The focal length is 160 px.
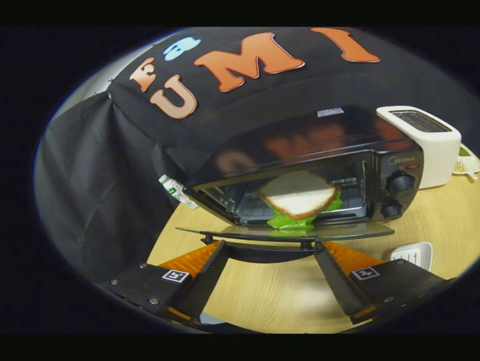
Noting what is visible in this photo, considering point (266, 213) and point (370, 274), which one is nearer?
point (370, 274)

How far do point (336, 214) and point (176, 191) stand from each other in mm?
550

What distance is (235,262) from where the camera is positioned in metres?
0.335

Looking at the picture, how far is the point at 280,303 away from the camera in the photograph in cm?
20.3

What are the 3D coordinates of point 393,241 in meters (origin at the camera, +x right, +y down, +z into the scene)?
(0.257, 0.120, 0.169)

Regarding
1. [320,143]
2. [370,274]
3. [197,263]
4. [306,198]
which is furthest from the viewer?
[306,198]

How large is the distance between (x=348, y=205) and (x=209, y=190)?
268mm

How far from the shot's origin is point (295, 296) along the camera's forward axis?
20.1 cm

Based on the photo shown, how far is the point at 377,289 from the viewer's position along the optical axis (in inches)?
1.60

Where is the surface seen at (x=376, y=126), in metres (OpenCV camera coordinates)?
(0.178, -0.089, 0.155)

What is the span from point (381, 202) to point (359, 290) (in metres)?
0.180

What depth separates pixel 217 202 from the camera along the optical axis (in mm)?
346

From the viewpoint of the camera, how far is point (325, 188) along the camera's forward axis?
250 mm

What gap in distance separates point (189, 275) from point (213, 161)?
29.6 centimetres

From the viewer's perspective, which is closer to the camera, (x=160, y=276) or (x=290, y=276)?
(x=160, y=276)

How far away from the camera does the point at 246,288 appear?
0.861 feet

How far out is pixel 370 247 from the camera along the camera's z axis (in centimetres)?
19.4
